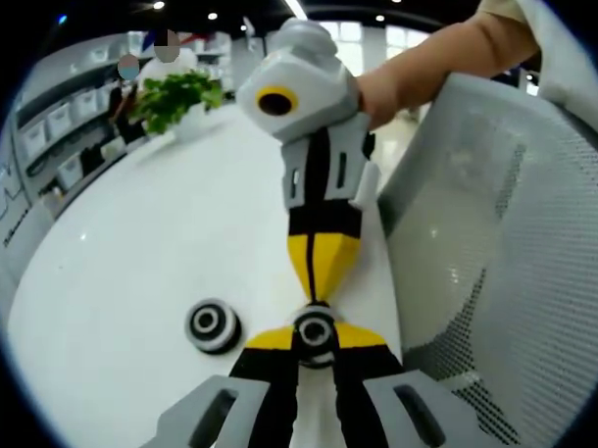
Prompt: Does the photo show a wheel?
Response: yes

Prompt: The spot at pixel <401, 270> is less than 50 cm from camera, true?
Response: yes

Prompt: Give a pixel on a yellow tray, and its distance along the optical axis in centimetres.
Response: I can't tell, because I don't see any yellow tray.

